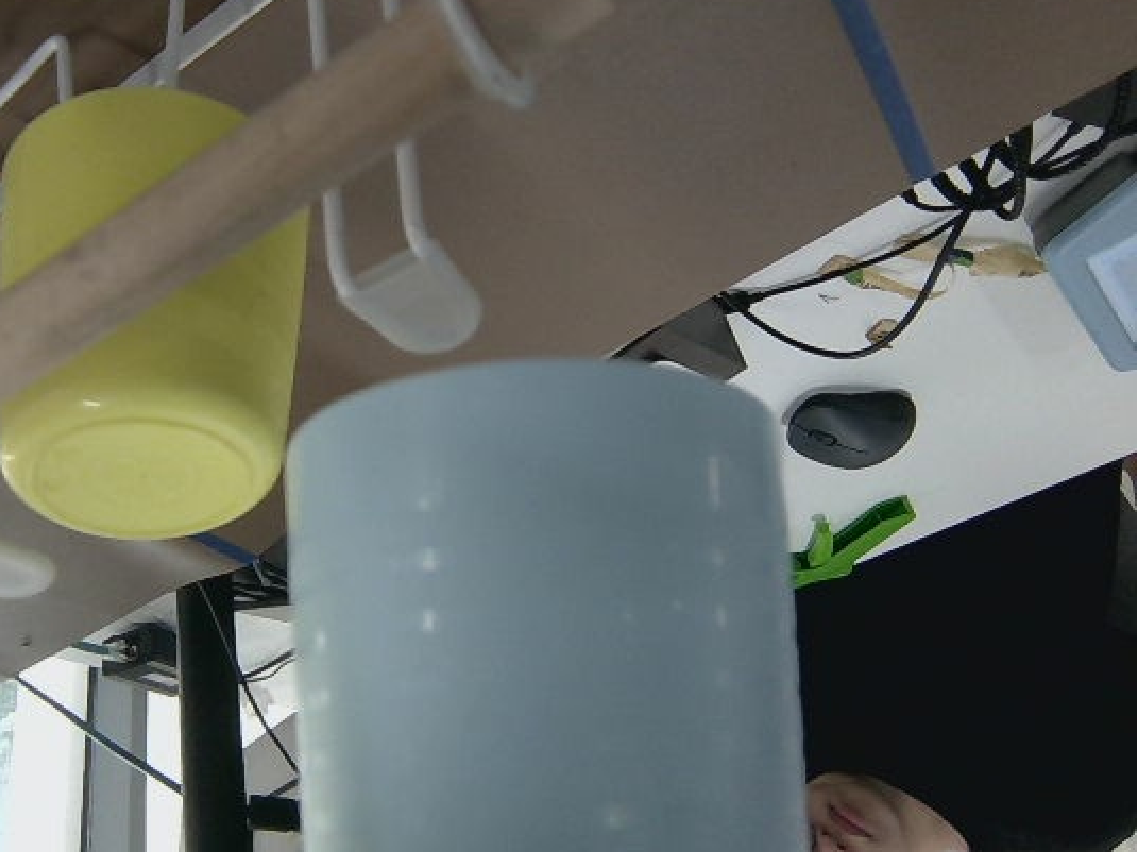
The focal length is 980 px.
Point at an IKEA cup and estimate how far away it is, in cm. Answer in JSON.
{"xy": [545, 568], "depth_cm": 10.2}
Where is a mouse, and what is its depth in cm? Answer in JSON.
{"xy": [836, 428], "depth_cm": 74.5}
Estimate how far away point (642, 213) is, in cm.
39.8
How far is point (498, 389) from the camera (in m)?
0.107
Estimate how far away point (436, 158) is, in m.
0.357
